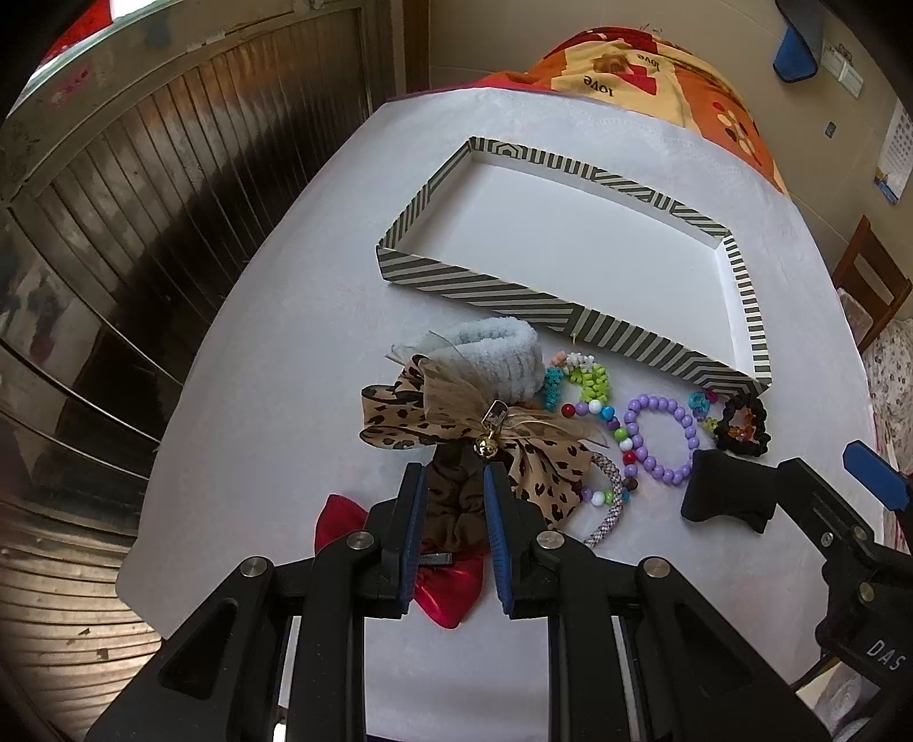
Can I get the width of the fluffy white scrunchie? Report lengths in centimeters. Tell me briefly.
Edge to edge, the fluffy white scrunchie spans 5.5 centimetres.
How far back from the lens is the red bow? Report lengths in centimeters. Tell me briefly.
From where the picture was taken, the red bow is about 16.9 centimetres away.
